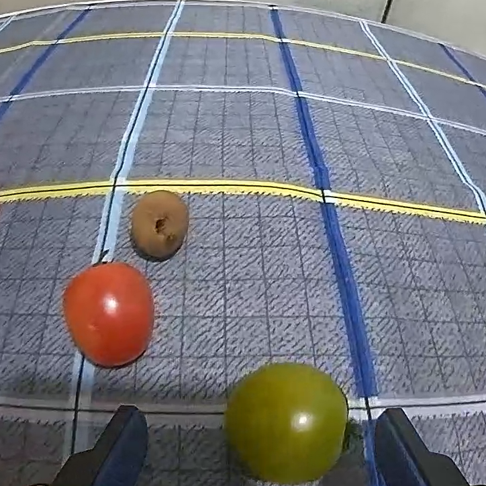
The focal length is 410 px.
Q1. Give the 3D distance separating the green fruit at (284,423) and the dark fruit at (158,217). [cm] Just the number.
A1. 9.3

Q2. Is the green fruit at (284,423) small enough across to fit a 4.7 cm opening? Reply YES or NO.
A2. YES

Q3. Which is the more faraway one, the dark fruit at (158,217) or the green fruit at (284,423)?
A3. dark fruit

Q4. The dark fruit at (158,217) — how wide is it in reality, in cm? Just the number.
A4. 2.3

